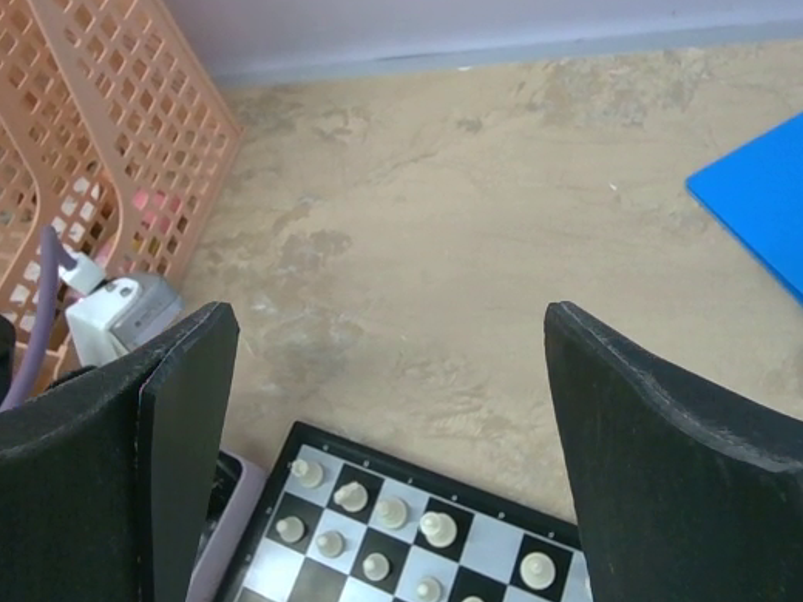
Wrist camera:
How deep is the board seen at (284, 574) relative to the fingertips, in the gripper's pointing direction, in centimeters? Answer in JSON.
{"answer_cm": 2.2}
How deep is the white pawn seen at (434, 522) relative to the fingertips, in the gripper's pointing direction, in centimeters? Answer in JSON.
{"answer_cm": 3.8}
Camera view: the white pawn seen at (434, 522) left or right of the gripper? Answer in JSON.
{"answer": "right"}
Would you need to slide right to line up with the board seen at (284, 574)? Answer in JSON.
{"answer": false}
